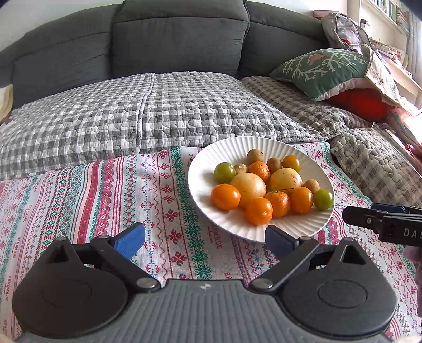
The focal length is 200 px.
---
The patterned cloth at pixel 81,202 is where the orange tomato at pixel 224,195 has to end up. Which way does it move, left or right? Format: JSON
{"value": "left"}

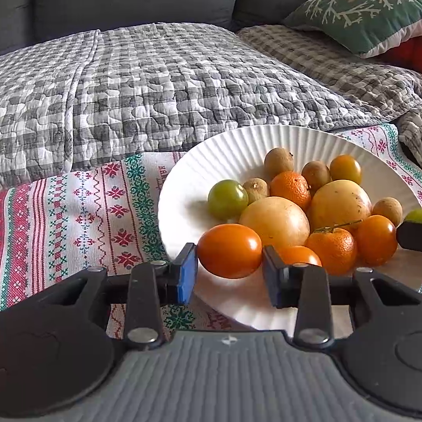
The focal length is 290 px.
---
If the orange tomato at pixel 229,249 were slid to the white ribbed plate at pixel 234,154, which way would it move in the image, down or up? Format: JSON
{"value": "up"}

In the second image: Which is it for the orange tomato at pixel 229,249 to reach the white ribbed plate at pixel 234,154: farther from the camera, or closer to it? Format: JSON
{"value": "farther"}

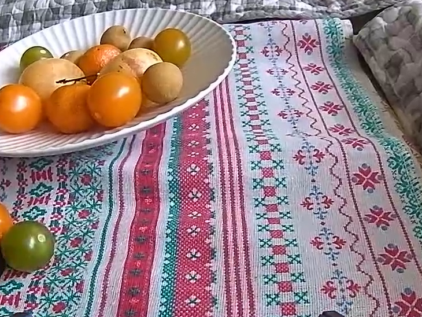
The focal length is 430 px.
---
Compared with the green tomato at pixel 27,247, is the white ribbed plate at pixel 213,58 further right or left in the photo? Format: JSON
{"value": "right"}

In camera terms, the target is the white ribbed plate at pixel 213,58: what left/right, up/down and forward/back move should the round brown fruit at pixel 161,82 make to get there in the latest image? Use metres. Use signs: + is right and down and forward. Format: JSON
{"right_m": 0.034, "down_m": -0.028, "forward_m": 0.033}

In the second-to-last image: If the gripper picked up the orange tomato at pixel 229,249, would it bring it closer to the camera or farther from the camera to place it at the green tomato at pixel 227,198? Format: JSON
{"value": "farther"}

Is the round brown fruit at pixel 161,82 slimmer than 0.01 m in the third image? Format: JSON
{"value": false}

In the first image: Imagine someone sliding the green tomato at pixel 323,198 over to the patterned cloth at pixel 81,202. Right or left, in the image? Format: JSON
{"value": "left"}

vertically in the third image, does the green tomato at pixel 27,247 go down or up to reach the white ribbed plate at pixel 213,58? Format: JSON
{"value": "up"}

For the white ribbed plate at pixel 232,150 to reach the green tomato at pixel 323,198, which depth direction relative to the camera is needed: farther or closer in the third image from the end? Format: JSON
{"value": "closer"}

